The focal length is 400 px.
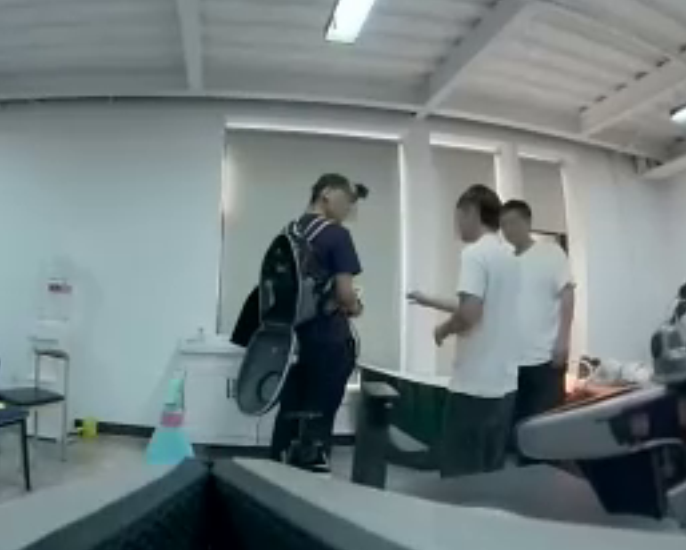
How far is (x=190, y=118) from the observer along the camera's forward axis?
9.943ft

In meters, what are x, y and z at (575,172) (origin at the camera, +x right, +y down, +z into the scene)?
(2.506, -1.044, 4.254)

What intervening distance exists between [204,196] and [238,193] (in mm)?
295

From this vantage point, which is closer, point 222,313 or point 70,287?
point 70,287

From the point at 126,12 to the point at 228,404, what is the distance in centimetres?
268.4

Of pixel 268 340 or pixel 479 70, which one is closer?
pixel 268 340

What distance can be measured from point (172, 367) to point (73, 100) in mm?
2426

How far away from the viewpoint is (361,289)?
344.8 centimetres

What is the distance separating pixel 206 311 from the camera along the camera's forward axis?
9.606 ft

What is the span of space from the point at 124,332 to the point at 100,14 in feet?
7.591

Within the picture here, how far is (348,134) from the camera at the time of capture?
3524mm

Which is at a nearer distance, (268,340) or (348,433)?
(268,340)

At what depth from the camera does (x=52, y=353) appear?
2.072 m

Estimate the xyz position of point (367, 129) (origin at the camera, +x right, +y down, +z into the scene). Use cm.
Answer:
(24.8, -127.4, 354.1)

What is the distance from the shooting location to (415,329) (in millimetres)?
3509

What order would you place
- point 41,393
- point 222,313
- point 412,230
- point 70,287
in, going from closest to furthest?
point 41,393 < point 70,287 < point 222,313 < point 412,230

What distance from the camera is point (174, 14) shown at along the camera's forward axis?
220.4cm

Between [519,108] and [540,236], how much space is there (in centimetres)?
122.6

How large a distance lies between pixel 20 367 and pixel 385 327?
3004 mm

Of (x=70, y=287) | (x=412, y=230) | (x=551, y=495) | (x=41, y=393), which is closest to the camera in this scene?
(x=551, y=495)

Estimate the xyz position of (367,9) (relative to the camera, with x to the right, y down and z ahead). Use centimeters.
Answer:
(19.9, -138.8, 196.3)

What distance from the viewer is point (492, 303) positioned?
179.3 centimetres

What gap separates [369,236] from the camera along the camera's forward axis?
3514 millimetres
